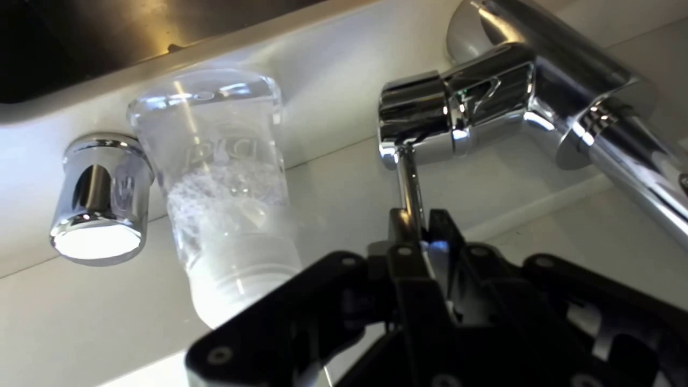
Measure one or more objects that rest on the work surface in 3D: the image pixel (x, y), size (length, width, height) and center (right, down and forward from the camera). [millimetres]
- chrome cylindrical cap: [414, 111], [40, 28, 82], [26, -54, 217] mm

